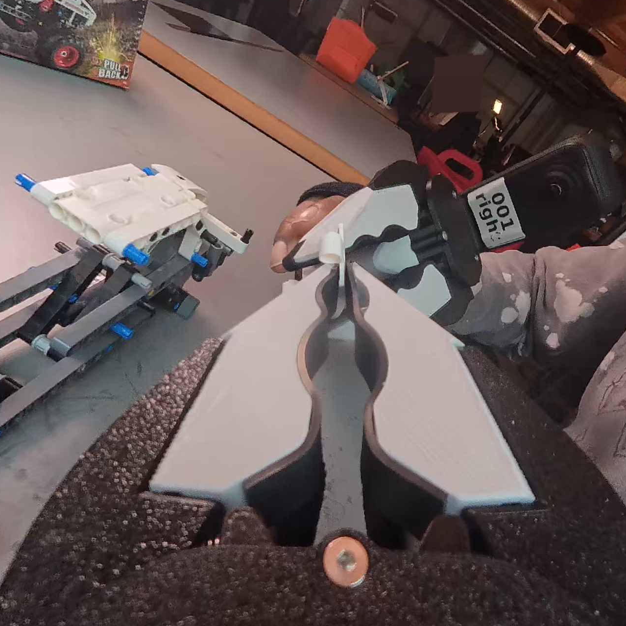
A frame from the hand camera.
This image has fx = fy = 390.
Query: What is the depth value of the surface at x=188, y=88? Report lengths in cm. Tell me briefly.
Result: Approximately 63.3 cm.
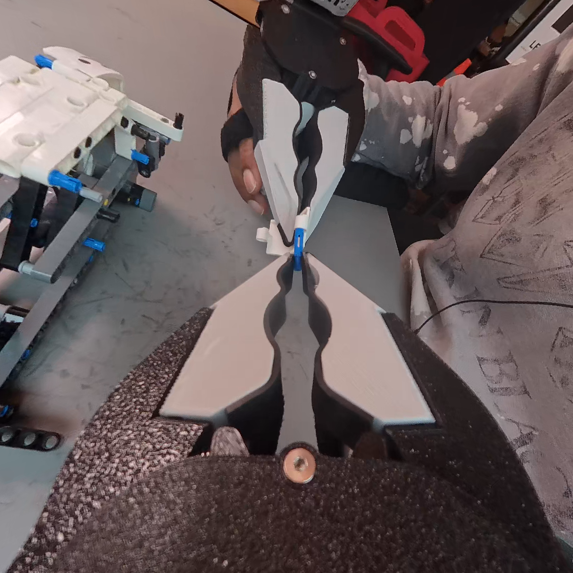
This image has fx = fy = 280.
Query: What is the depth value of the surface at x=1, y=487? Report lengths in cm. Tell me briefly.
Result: Approximately 11.9 cm.
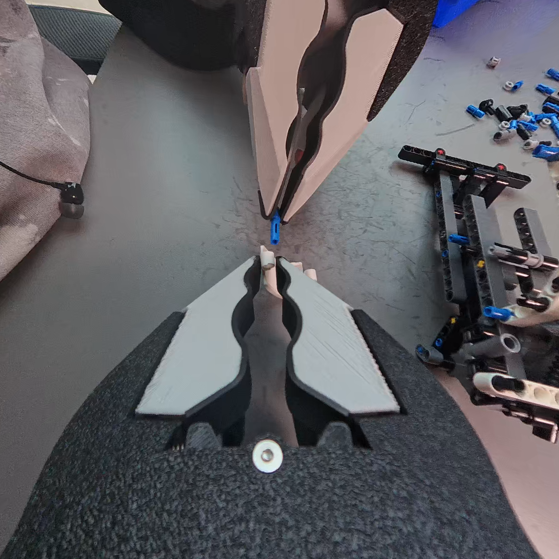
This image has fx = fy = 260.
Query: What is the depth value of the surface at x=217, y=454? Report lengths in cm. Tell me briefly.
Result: Approximately 5.0 cm.
